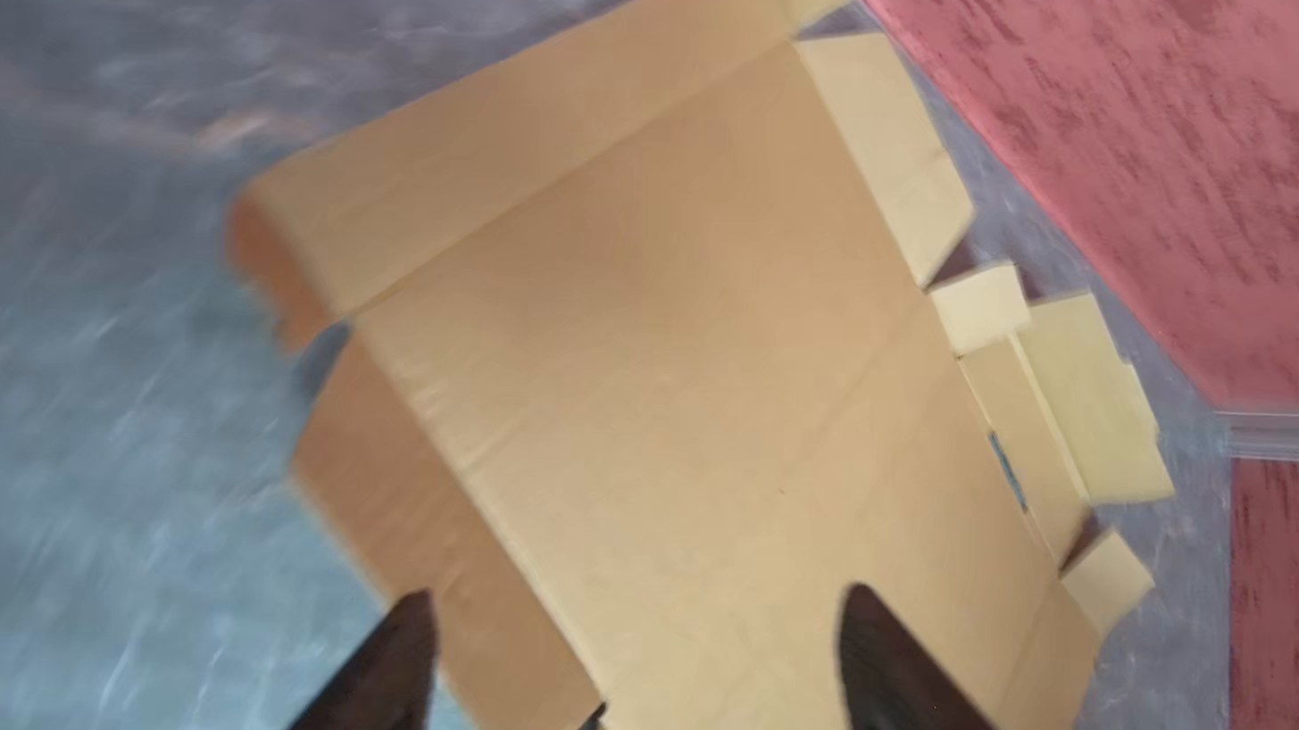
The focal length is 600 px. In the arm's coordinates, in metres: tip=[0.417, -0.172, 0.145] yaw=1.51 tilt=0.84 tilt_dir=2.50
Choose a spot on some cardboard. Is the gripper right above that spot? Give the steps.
Cardboard: pixel (656, 418)
Where the gripper would land: (426, 514)
Error right in the image ≈ 0.094 m
Error up in the image ≈ 0.029 m
Image right, in the arm's axes = (cos(yaw), sin(yaw)) = (cos(1.51), sin(1.51)) = (0.061, 0.998)
Image up, in the arm's axes = (-sin(yaw), cos(yaw)) = (-0.998, 0.061)
Move = error right × image right + error up × image up = 0.094 × (0.061, 0.998) + 0.029 × (-0.998, 0.061) = (-0.023, 0.096) m
New position = tip + move = (0.417, -0.172) + (-0.023, 0.096) = (0.394, -0.076) m
Distance to move = √((-0.023)² + 0.096²) = 0.099 m
Lined up (within 0.02 m)? 0.099 ≥ 0.02, so no
